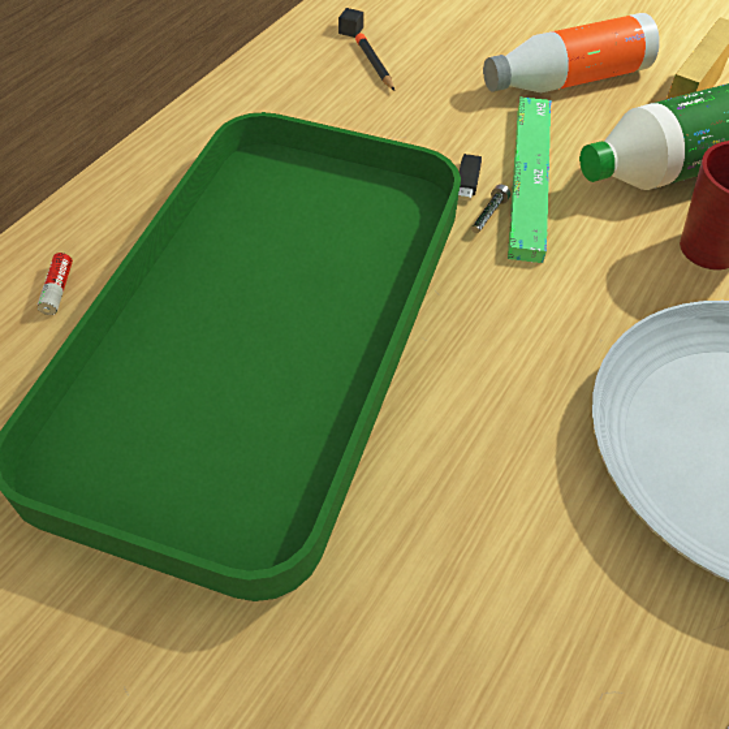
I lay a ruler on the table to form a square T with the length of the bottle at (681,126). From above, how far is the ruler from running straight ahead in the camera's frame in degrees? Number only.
22
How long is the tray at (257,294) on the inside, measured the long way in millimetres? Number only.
373
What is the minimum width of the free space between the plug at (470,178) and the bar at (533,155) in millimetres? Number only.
28
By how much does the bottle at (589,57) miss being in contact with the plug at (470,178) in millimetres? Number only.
84
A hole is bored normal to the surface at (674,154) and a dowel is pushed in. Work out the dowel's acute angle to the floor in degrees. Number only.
27
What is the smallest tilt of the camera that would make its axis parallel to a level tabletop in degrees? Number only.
54
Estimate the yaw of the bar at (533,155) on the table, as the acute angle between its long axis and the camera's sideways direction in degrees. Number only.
81
